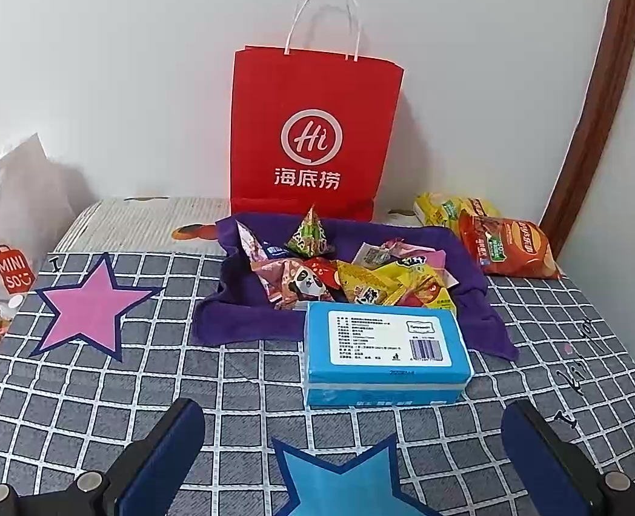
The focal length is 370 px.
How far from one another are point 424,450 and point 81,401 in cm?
33.5

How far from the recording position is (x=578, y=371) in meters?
0.39

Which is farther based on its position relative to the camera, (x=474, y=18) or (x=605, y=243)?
(x=605, y=243)

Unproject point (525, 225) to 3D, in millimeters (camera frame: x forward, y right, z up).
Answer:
(565, 351, 63)

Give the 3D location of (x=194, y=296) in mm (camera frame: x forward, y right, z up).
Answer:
(433, -149, -44)

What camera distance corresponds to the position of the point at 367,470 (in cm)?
27.9

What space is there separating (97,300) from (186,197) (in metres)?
0.29

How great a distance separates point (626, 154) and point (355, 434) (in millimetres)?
738

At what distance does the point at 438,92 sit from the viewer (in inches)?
23.25

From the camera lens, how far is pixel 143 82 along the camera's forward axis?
1.710 feet

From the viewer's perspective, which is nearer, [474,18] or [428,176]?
[474,18]

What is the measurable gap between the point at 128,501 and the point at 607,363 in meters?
0.58

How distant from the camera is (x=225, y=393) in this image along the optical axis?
0.33 m

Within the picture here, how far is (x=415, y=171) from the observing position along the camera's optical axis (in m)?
0.68

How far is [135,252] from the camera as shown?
18.91 inches

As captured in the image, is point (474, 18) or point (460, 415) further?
point (474, 18)

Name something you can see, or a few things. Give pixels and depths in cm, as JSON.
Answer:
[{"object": "blue box", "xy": [383, 356], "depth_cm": 31.9}]

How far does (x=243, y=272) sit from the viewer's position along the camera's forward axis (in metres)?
0.47
